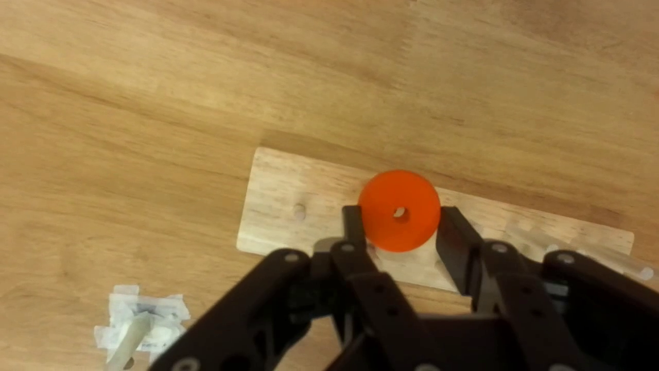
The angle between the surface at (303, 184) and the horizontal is 12°.
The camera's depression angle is 79°.
